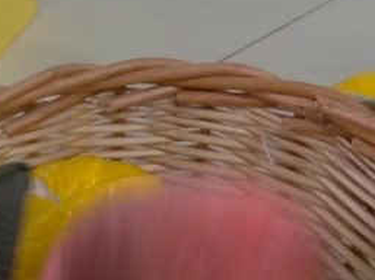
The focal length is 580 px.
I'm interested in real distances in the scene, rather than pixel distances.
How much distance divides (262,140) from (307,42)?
20.9 centimetres

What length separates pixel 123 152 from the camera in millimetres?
222

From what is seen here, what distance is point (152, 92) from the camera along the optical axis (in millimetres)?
211

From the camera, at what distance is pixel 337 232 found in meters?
0.199

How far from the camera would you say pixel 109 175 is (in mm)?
204

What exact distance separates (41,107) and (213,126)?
0.207ft

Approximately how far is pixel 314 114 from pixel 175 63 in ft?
0.165

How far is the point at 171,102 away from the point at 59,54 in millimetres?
185

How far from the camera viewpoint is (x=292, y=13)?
0.430 metres

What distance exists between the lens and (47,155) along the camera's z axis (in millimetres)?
208

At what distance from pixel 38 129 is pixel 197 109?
58 mm

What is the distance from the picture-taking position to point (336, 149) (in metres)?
0.191

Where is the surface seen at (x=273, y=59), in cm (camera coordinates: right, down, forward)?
(5.6, -5.3, 38.2)

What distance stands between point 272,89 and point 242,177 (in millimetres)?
39

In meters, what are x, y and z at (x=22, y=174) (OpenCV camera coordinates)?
(-0.031, 0.007, 0.108)

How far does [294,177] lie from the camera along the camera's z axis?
20.7 centimetres

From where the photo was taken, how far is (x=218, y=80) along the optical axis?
0.200m

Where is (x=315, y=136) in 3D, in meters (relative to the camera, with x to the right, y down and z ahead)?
(0.043, -0.001, 0.195)
